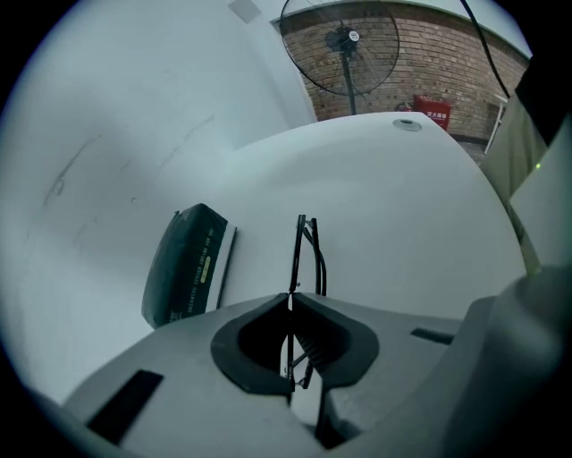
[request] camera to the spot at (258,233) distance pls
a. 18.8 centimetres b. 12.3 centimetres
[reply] a
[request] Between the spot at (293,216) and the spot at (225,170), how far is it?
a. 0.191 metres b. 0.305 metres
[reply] b
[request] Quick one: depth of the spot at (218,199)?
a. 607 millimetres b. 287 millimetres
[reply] b
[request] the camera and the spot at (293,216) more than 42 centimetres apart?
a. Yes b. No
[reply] b
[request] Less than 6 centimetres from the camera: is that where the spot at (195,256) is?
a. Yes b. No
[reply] b
